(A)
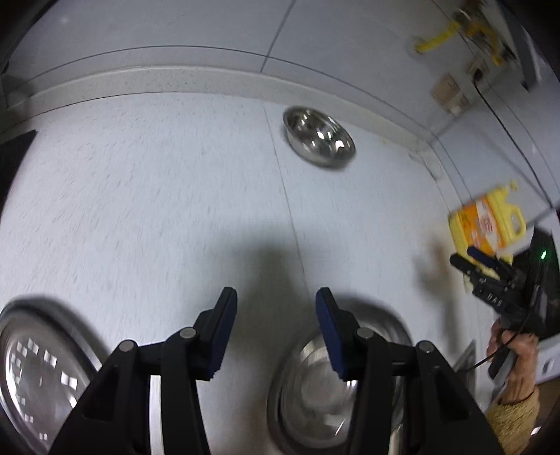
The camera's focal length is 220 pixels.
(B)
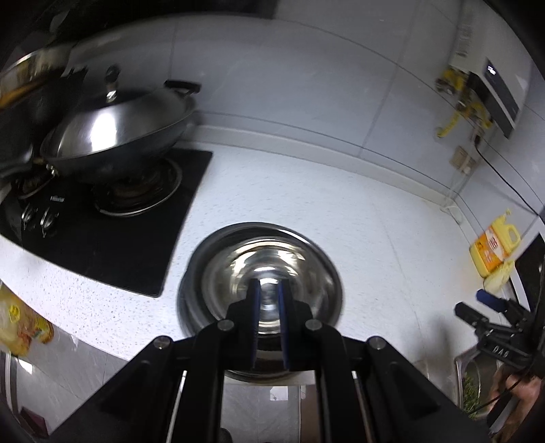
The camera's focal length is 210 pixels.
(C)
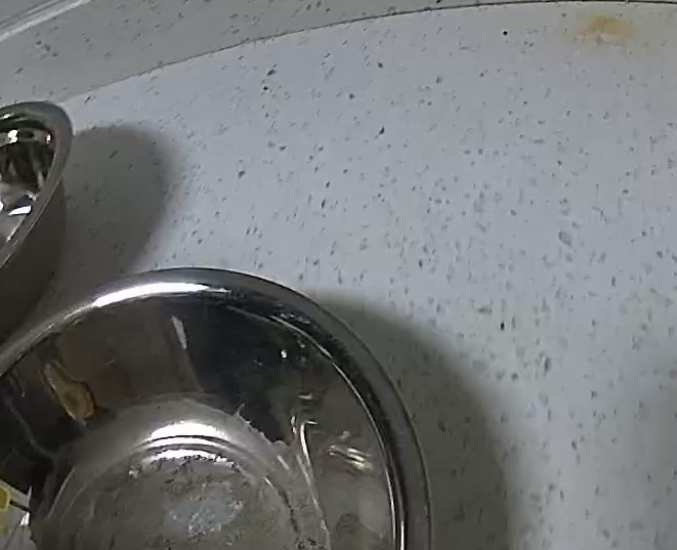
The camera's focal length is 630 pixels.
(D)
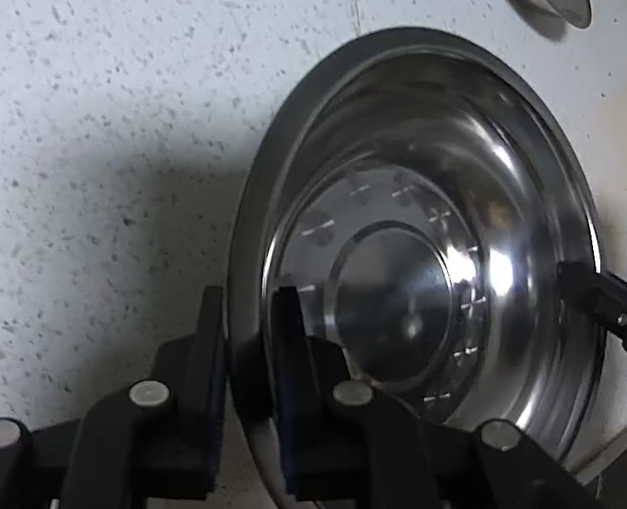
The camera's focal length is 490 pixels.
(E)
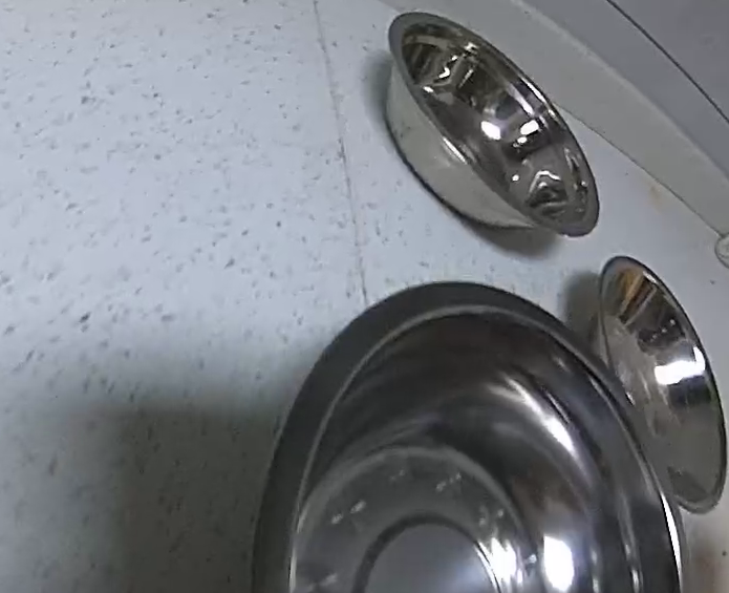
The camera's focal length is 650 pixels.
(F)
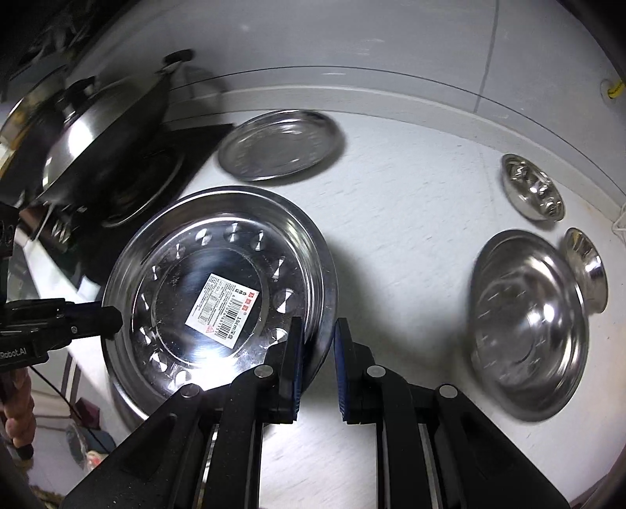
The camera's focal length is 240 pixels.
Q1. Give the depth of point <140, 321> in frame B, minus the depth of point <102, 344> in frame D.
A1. 82mm

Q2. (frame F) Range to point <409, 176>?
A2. 289mm

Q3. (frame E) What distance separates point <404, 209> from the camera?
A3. 273mm

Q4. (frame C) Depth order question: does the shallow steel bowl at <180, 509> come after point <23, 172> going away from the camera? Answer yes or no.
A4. no

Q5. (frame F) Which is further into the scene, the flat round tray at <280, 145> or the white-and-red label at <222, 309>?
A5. the flat round tray

